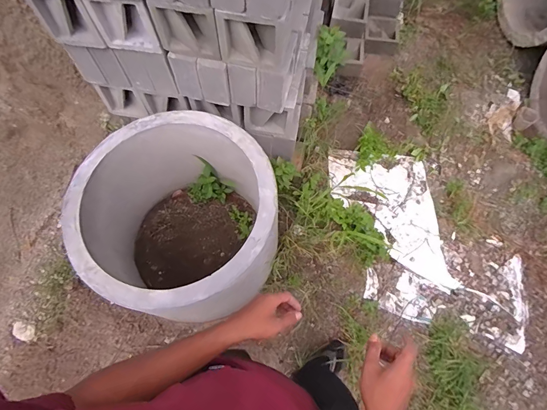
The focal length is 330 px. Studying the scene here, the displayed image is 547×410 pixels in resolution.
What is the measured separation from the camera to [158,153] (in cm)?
134.7

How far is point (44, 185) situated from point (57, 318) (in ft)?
1.93

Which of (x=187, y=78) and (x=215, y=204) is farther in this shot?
(x=215, y=204)

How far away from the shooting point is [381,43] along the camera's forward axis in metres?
1.93

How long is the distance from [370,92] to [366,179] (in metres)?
0.56

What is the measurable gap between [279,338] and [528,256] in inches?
46.55

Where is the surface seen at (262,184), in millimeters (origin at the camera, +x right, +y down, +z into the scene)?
(-37, -69, 1110)

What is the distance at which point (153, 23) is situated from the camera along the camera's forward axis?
3.338 feet

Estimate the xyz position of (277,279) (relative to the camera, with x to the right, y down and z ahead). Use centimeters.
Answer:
(1.4, 32.2, 143.6)

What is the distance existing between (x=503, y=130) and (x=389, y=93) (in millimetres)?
609

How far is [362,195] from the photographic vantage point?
164.9 centimetres

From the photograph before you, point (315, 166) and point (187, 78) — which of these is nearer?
point (187, 78)

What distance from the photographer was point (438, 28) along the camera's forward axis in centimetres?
201.5

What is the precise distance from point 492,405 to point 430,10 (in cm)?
209.3

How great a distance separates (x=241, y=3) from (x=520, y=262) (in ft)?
5.14

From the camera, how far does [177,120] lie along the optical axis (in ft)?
4.04

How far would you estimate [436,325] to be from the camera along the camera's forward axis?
1389 mm

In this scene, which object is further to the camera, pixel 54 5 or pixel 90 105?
pixel 90 105

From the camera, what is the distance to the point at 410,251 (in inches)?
60.74

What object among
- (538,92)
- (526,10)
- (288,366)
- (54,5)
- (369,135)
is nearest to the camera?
(54,5)

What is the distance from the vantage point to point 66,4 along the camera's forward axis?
1.01 metres

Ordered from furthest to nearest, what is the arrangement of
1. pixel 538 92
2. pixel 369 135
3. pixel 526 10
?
1. pixel 526 10
2. pixel 538 92
3. pixel 369 135

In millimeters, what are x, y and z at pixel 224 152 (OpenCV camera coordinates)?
(-211, -227, 1438)
